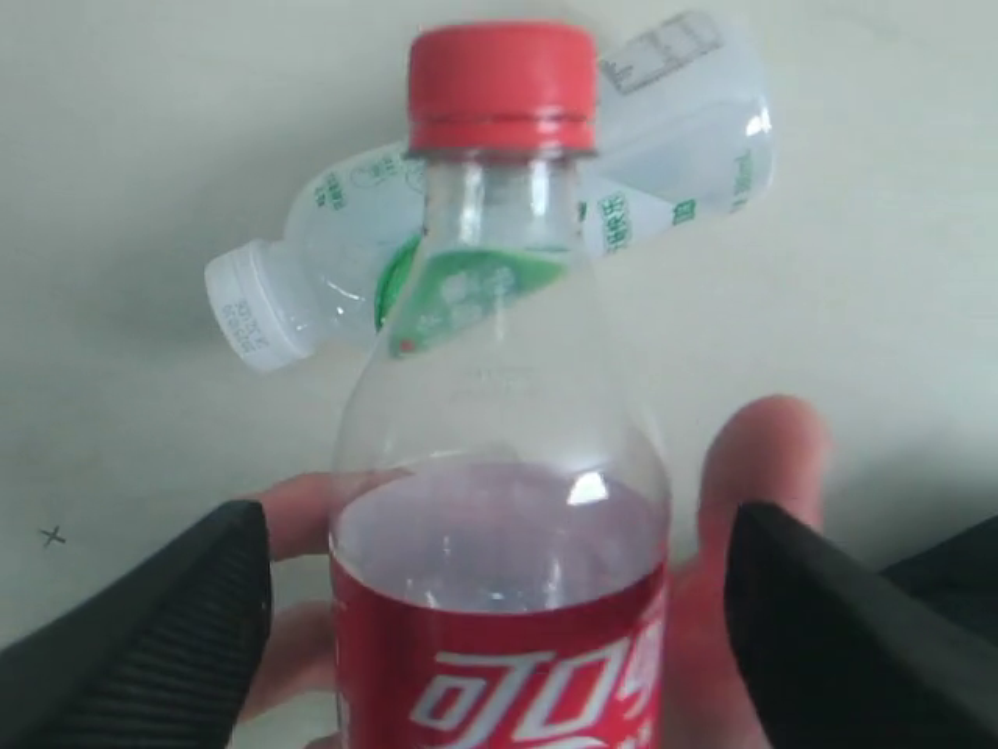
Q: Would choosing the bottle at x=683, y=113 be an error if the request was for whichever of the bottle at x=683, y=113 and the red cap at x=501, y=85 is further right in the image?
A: no
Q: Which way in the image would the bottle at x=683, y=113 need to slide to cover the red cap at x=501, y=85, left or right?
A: left
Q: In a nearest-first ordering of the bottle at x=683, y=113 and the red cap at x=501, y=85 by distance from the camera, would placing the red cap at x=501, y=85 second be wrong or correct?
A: wrong
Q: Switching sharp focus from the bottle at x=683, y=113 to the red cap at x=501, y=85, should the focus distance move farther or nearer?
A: nearer
